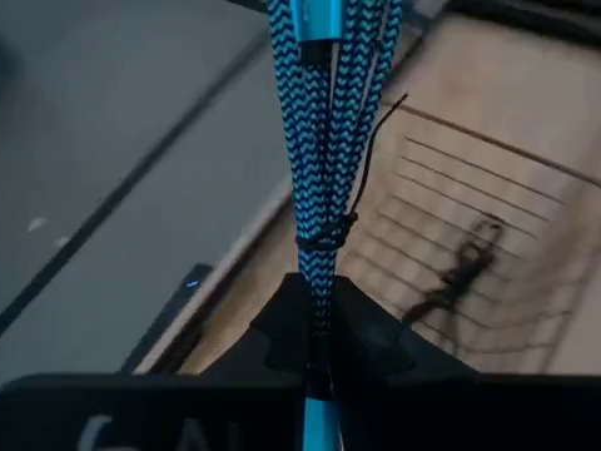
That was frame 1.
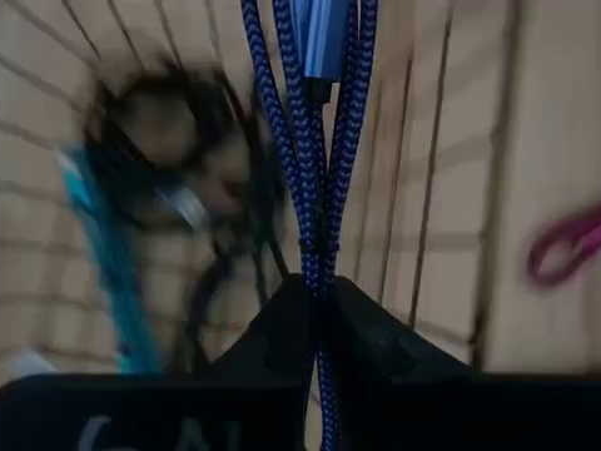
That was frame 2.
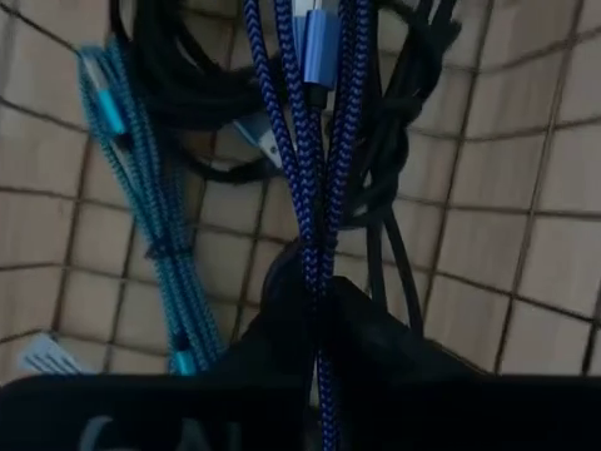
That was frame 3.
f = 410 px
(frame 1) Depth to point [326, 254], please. It's 3.7 inches away.
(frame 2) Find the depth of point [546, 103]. Maybe 9.6 inches.
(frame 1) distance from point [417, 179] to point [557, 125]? Looks like 7.1 inches.
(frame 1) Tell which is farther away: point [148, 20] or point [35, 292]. I think point [148, 20].
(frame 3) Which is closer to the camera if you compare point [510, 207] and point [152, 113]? The nearer one is point [152, 113].
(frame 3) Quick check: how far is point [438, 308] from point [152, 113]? Looks like 5.4 inches.
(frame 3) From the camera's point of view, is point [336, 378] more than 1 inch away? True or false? true
